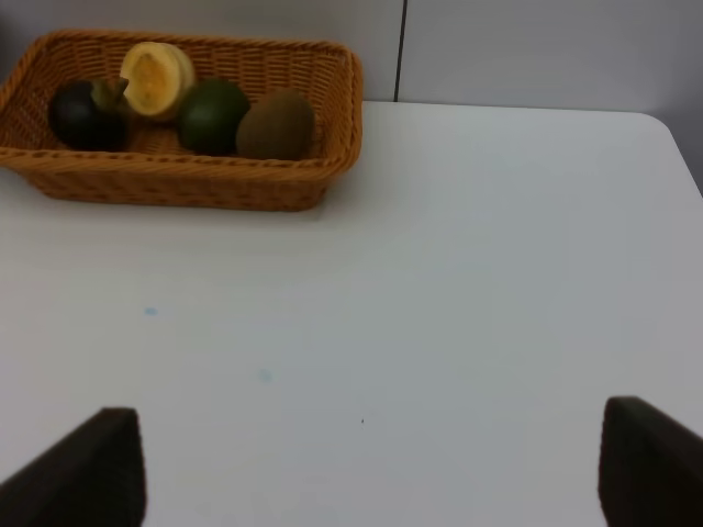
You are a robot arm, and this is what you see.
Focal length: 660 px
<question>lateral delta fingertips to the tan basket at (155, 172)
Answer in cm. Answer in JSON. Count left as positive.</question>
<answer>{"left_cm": 14.5}</answer>
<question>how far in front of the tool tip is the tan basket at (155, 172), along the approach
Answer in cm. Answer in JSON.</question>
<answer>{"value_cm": 37.2}</answer>
